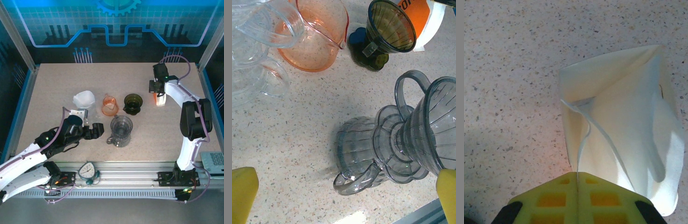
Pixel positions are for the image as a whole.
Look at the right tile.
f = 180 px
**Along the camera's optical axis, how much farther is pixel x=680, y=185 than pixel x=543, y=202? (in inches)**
4 inches

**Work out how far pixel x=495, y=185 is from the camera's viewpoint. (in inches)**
7 inches

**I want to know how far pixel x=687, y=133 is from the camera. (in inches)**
8 inches

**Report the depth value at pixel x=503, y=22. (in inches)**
8 inches

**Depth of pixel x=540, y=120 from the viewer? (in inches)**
7 inches

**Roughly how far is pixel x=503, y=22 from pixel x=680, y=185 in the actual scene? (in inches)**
10 inches

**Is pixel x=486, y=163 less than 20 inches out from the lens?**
yes

